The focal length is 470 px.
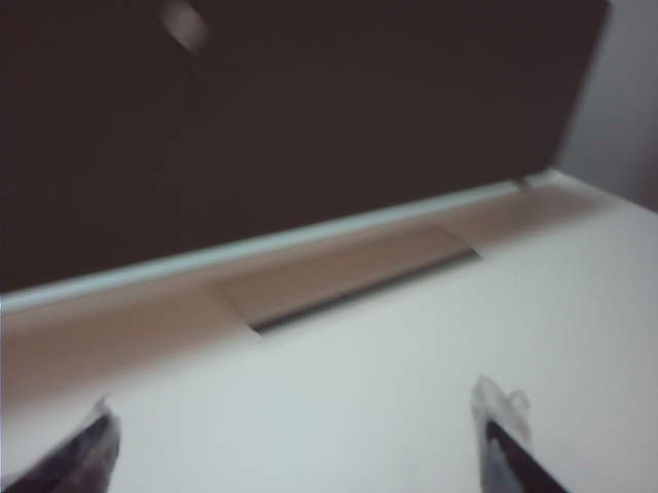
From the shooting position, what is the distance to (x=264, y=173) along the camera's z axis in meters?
0.522

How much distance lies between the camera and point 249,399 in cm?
40.1

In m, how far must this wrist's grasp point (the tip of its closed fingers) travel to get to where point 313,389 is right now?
0.338

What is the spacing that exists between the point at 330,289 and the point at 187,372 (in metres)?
0.199

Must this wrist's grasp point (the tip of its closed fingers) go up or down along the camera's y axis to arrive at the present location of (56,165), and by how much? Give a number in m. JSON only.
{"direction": "up", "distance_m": 0.106}

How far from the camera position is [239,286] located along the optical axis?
0.537 meters

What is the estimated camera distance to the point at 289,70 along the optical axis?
47.9 cm

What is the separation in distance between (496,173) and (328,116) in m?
0.392

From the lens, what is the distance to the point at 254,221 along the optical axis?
547 mm

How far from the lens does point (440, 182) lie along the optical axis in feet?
2.383

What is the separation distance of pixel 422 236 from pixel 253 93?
355 mm

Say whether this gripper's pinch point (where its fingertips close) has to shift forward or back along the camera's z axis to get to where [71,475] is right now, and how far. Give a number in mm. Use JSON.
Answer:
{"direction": "back", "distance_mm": 17}

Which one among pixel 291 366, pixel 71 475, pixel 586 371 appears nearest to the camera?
pixel 71 475

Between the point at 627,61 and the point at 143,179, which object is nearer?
the point at 143,179

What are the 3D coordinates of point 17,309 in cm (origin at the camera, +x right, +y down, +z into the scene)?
(-30.9, 6.0, 45.2)

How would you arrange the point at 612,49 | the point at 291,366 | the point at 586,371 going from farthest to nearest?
the point at 612,49 > the point at 586,371 > the point at 291,366

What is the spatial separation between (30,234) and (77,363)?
119 mm

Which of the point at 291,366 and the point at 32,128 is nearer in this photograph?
the point at 32,128

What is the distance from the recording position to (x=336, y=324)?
505 millimetres

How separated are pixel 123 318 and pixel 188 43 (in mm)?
268

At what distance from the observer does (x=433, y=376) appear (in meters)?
0.457

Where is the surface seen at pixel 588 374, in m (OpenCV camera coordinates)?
(0.263, 0.133, 0.493)

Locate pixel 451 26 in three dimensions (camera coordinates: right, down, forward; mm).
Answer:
(142, -275, 583)

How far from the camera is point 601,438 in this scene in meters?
0.420

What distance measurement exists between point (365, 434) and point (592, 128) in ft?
3.150

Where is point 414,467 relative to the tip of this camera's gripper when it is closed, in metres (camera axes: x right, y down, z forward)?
(0.070, 0.135, 0.272)
